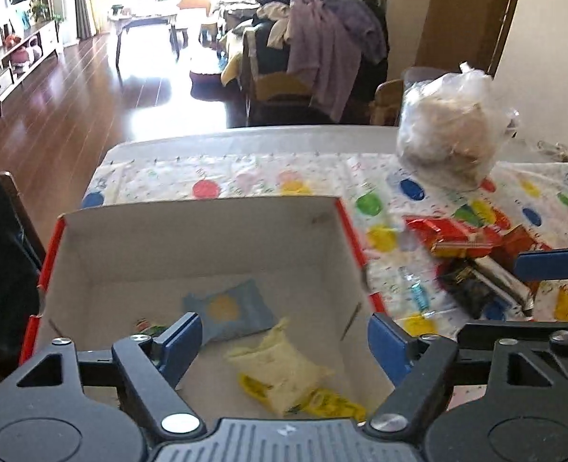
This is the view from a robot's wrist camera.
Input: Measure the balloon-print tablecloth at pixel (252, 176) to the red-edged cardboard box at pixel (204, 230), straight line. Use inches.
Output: 8.0 inches.
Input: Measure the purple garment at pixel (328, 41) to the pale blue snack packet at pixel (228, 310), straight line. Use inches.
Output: 68.6 inches.
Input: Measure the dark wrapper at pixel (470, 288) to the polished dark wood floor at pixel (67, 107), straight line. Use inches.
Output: 113.8 inches.
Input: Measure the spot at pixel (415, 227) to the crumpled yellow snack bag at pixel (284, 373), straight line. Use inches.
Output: 11.4 inches.
